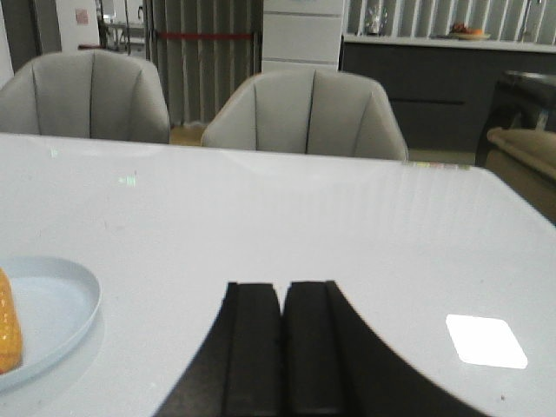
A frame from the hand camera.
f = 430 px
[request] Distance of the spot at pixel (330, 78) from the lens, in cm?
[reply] 105.6 cm.
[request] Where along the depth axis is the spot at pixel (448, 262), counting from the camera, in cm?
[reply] It's 52.2 cm away.
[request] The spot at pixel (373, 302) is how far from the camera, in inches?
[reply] Depth: 17.3 in.
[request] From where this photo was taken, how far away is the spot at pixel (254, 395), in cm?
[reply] Looks like 7.5 cm.
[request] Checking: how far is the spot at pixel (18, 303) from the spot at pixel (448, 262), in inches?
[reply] Around 18.5 in.
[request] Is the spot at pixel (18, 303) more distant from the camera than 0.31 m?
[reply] yes
